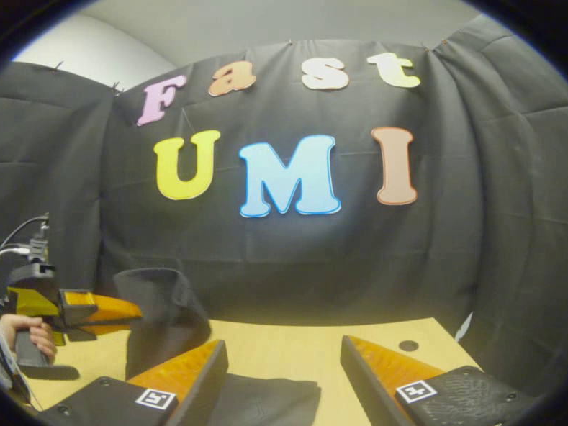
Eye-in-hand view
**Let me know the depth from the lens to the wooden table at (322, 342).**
Estimated at 48.7 centimetres.

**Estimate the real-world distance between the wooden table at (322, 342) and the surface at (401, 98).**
Best guess: 97.6 centimetres.

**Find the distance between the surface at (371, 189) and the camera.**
Depth: 70.3 centimetres.

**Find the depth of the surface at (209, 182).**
Depth: 80.0 centimetres.

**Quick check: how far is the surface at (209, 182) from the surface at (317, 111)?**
I'd say 48.6 centimetres.

